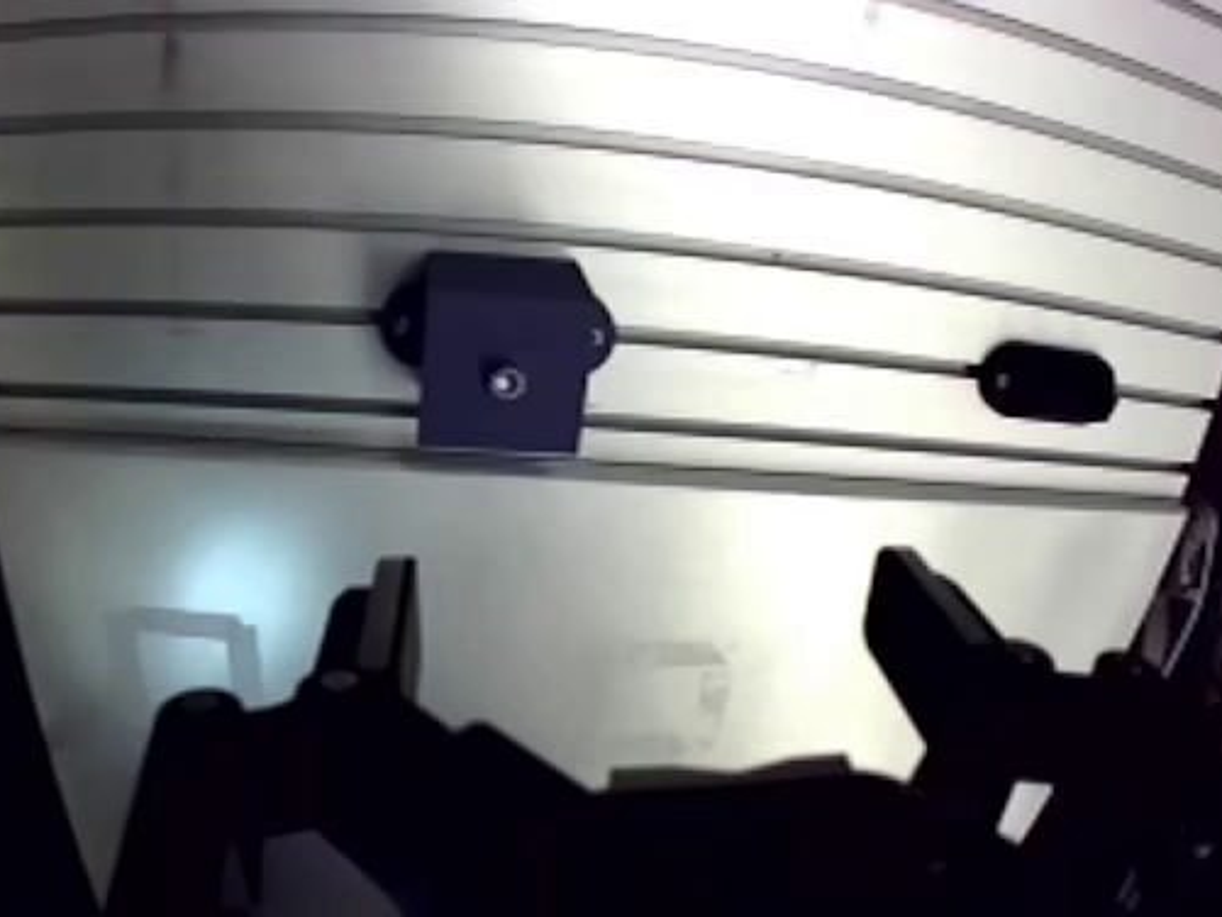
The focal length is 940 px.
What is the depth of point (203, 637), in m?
0.547
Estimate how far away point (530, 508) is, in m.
0.512
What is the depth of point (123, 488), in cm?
49.8
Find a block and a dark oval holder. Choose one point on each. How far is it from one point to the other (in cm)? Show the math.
Block: pixel (506, 357), depth ≈ 41.0 cm
Dark oval holder: pixel (1047, 381), depth ≈ 47.2 cm
Difference across the image ≈ 31.8 cm
Depth difference = 47.2 - 41.0 = 6.2 cm
Total distance = √(difference across the image² + depth difference²) = √(31.8² + 6.2²) = 32.4 cm
